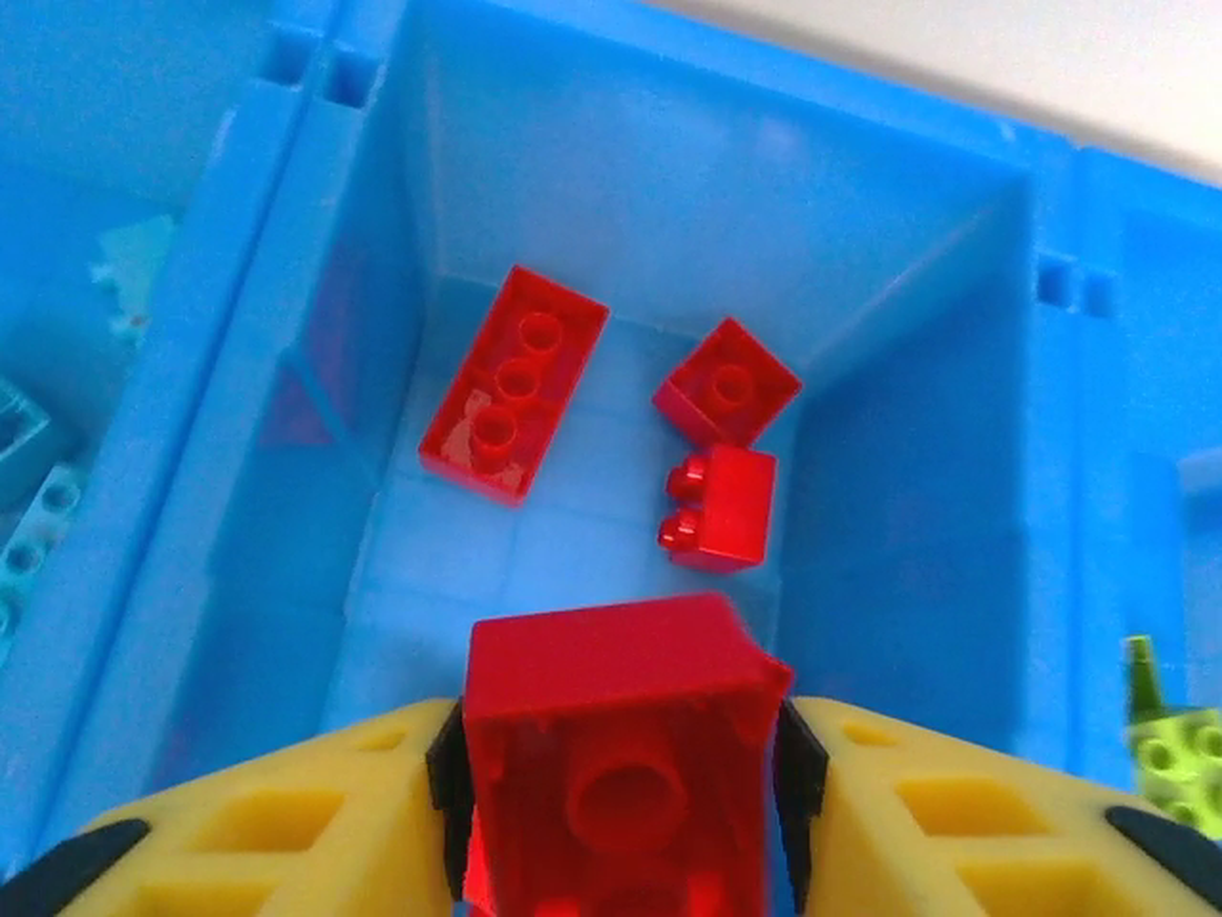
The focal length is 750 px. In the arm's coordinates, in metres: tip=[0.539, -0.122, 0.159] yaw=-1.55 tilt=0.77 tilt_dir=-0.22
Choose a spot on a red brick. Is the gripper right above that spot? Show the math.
Red brick: at (621, 755)
Spot straight below the gripper: (624, 737)
Error right in the image ≈ -0.004 m
Error up in the image ≈ -0.001 m
Image right, in the arm's axes = (cos(yaw), sin(yaw)) = (cos(-1.55), sin(-1.55)) = (0.021, -1.000)
Image up, in the arm's axes = (-sin(yaw), cos(yaw)) = (1.000, 0.021)
Move = error right × image right + error up × image up = -0.004 × (0.021, -1.000) + (-0.001) × (1.000, 0.021) = (-0.001, 0.004) m
New position = tip + move = (0.539, -0.122) + (-0.001, 0.004) = (0.538, -0.118) m
Length of the move = √((-0.001)² + 0.004²) = 0.004 m
Lined up (within 0.02 m)? 0.004 < 0.02, so yes
